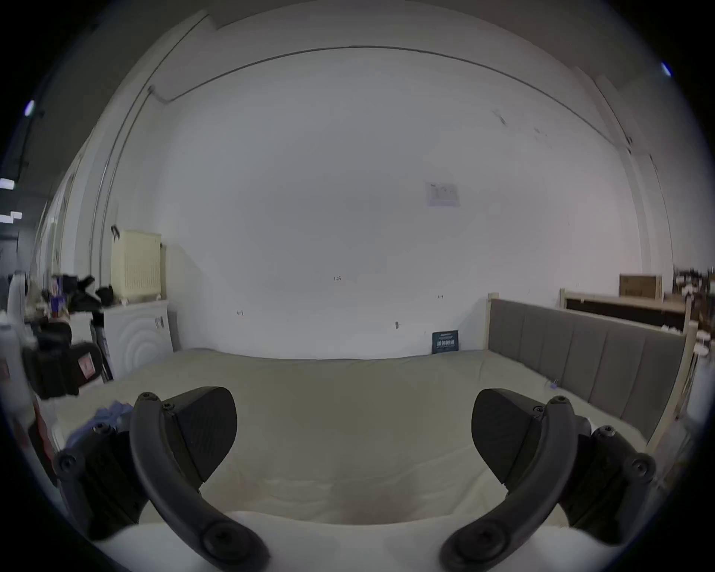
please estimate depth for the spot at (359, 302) around 120.3 centimetres
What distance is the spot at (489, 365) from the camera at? around 86.0 centimetres
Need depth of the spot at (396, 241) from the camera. around 119.1 centimetres
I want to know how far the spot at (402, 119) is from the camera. around 115.6 centimetres
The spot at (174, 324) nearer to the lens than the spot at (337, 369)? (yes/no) no
